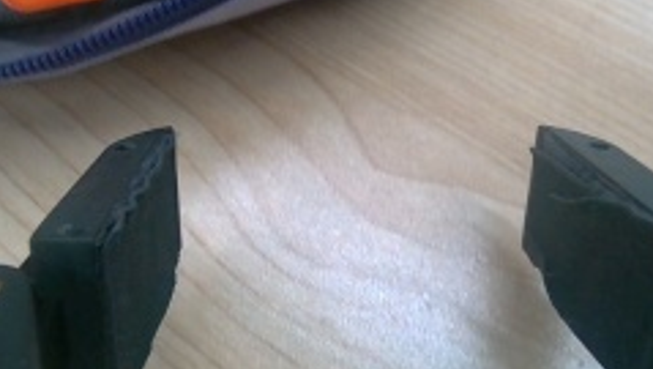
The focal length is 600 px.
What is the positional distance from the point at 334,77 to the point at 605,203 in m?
0.072

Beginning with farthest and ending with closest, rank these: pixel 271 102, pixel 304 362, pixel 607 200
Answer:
1. pixel 271 102
2. pixel 304 362
3. pixel 607 200

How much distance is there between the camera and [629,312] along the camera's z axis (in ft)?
0.244

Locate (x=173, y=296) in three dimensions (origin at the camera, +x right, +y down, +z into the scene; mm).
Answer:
(-29, 21, 114)

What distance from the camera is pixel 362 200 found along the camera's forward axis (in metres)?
0.121

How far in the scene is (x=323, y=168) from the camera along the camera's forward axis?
0.125 meters

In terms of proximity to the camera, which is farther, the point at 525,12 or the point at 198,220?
the point at 525,12

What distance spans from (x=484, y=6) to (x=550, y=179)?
6.9 cm

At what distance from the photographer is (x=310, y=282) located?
0.114 m

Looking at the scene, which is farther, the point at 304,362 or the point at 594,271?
the point at 304,362

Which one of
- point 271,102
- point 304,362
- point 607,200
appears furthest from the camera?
point 271,102

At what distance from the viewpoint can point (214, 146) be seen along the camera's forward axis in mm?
127

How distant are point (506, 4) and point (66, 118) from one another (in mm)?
107

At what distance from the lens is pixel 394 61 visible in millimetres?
136

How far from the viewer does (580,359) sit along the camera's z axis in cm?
10.8

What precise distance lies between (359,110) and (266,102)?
0.068 feet

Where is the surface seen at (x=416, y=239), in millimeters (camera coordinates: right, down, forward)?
(17, 10, 118)

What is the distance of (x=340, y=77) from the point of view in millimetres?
135

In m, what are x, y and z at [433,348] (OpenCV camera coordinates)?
(0.019, 0.029, 0.109)

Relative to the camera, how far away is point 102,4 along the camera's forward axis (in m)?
0.128

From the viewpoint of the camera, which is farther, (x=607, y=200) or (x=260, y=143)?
(x=260, y=143)

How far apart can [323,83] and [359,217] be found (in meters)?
0.033

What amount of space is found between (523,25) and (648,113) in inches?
1.32
